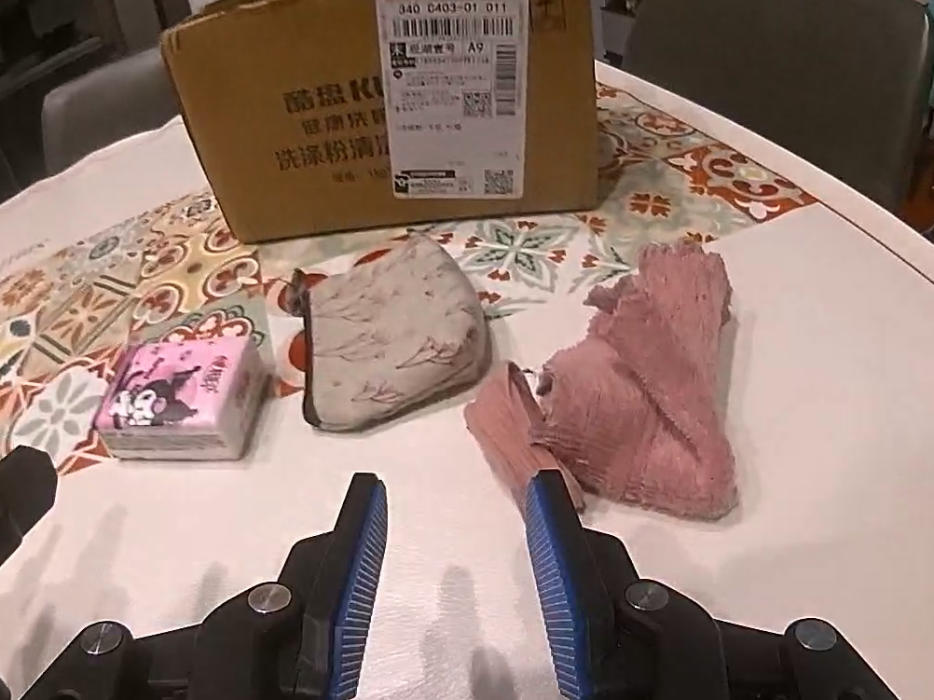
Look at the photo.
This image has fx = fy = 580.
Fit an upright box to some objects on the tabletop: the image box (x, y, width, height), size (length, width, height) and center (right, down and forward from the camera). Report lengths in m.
pink cloth: [530, 242, 205, 276], [0.102, 0.065, 0.061], [0.065, 0.002, 0.198] m

